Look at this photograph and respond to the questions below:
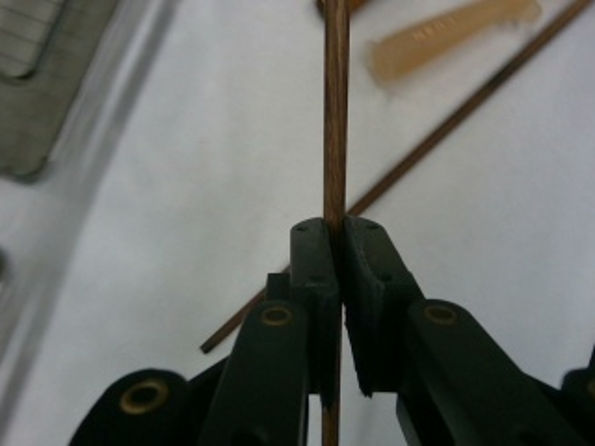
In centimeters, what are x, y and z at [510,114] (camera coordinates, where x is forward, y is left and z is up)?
(18.0, -9.6, 4.9)

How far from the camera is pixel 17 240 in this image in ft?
0.567

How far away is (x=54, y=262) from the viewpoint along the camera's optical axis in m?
0.172

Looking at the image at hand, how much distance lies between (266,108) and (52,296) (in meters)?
0.122

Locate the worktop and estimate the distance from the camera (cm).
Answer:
(214, 186), 17.6 cm

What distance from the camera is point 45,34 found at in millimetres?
147

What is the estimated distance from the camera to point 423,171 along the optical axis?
177 mm

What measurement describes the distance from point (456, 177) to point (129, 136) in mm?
146

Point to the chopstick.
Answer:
(335, 112)

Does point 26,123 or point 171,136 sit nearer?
point 26,123

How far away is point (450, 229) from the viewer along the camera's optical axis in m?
0.175

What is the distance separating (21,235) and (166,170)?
6.8 centimetres

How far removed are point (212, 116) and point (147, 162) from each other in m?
0.035

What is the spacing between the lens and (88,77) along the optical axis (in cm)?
18.0

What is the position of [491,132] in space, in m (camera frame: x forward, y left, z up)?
(0.179, -0.087, 0.040)

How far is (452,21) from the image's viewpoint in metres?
0.181

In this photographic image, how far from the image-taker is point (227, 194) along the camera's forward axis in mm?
176
